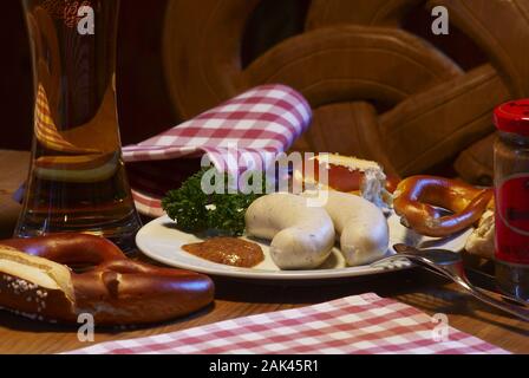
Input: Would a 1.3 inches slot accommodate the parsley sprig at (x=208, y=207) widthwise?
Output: No.
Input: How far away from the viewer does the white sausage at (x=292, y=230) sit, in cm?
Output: I'd say 123.3 centimeters.
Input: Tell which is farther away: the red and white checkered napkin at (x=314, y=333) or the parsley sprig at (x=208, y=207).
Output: Looks like the parsley sprig.
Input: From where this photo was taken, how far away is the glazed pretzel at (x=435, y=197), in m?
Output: Estimated at 1.364 meters.
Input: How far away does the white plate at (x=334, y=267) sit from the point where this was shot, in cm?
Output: Its depth is about 124.7 centimeters.
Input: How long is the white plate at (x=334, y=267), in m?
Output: Roughly 0.263 meters at its longest.
